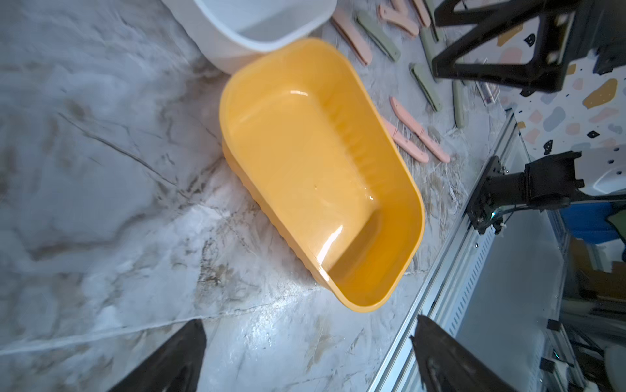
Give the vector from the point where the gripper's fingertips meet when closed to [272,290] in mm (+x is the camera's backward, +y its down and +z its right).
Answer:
(-136, 34, -39)

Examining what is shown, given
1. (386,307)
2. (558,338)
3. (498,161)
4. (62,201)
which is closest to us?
(62,201)

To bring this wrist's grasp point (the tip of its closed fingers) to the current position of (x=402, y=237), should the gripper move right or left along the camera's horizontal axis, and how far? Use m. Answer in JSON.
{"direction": "right", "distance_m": 0.118}

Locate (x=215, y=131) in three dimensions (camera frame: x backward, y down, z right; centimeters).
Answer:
(-21.7, -6.7, -9.2)

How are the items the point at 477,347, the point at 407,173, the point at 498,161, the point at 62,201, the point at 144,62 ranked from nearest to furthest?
1. the point at 62,201
2. the point at 144,62
3. the point at 407,173
4. the point at 477,347
5. the point at 498,161

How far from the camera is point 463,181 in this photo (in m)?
0.455

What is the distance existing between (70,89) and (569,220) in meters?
1.276

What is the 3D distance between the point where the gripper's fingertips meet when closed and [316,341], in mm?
184

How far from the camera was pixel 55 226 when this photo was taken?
155 mm

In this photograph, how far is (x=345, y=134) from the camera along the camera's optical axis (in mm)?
282

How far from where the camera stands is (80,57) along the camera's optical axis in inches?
6.71

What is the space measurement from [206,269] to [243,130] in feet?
0.434

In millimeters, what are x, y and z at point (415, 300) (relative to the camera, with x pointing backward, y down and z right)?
(-348, 142, 168)

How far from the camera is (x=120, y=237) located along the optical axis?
0.566 ft

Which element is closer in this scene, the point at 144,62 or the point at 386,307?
the point at 144,62

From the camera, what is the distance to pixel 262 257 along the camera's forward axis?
0.230 metres

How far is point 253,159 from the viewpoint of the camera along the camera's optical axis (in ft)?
0.750

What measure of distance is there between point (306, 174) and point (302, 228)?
5.9cm

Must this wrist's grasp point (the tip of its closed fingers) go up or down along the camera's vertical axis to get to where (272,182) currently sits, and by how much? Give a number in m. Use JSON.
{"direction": "up", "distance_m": 0.072}

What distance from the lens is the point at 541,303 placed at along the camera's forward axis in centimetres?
61.3

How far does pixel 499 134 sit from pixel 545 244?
38.0 centimetres

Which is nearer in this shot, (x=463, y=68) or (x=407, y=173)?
(x=463, y=68)

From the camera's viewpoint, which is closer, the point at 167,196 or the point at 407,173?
the point at 167,196

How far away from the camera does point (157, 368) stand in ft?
0.223

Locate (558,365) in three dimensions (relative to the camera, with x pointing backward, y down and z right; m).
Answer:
(-0.595, 0.409, 0.678)

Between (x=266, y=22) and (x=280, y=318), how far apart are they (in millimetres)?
310

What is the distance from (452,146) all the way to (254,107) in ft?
1.329
